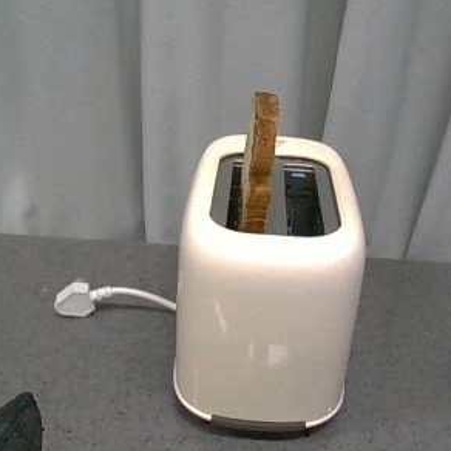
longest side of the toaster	0.248 m
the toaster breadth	0.123 m
